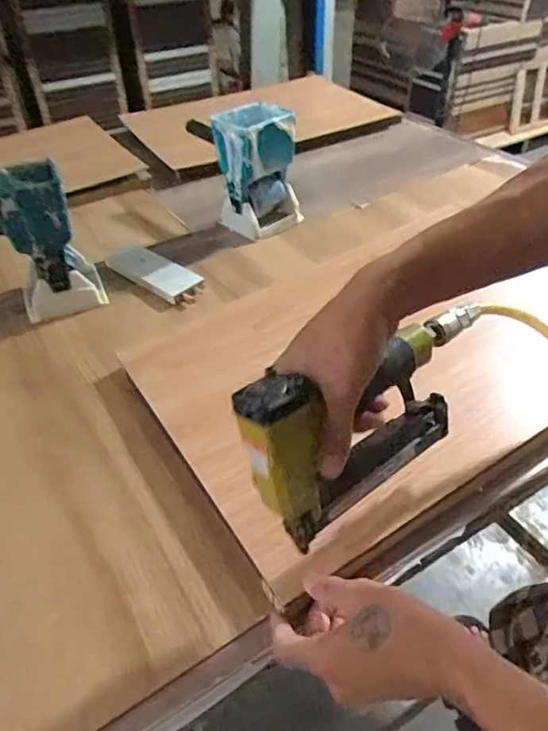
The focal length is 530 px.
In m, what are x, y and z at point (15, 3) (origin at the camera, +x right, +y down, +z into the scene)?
(-0.891, -1.247, 1.838)

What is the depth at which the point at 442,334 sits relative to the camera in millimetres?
432

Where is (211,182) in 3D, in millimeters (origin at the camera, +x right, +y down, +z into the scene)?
(-123, -360, 1050)

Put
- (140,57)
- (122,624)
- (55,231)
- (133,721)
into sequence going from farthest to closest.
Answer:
(140,57) > (55,231) > (122,624) > (133,721)

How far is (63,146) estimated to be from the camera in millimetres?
1163

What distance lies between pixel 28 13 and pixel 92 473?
2.062 metres

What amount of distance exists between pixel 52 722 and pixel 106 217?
0.779 metres

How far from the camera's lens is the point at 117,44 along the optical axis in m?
2.029

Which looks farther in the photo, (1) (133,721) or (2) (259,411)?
(1) (133,721)

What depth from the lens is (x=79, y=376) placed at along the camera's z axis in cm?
64.4

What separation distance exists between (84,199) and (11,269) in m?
0.240

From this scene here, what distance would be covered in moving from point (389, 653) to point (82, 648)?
236 millimetres

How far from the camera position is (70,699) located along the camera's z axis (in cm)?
38.4

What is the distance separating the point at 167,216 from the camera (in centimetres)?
93.3

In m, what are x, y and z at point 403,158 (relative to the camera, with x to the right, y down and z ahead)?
(0.269, -0.432, 1.113)

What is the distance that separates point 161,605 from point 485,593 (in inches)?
41.75

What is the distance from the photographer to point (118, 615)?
433 mm

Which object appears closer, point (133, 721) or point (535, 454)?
point (133, 721)

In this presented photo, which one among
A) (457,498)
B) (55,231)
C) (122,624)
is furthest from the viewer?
(55,231)

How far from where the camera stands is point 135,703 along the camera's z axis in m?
0.385

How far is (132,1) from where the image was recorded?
212.1cm

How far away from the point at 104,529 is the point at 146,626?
3.97 inches
